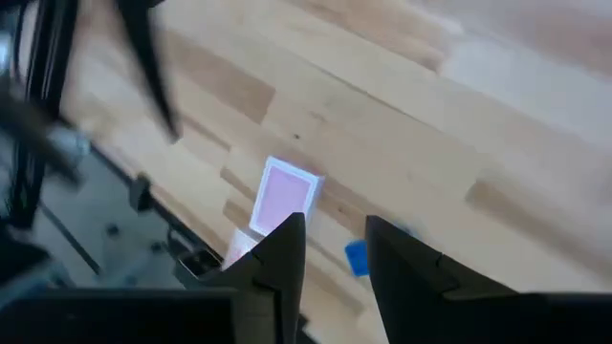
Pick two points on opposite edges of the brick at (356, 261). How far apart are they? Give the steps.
Actual size ≈ 3.6 cm
Endpoints: (355, 240), (357, 276)
Apparent size = √((357 − 355)² + (276 − 240)²) = 36 px
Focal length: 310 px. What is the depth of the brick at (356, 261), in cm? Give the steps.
Depth = focal length × actual size / apparent size = 310 × 3.6 / 36 = 31.0 cm
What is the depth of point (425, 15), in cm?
28.0
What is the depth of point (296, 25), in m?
0.337
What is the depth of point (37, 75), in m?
0.552
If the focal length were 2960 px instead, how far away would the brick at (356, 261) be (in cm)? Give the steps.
Depth = focal length × actual size / apparent size = 2960 × 3.6 / 36 = 296.0 cm
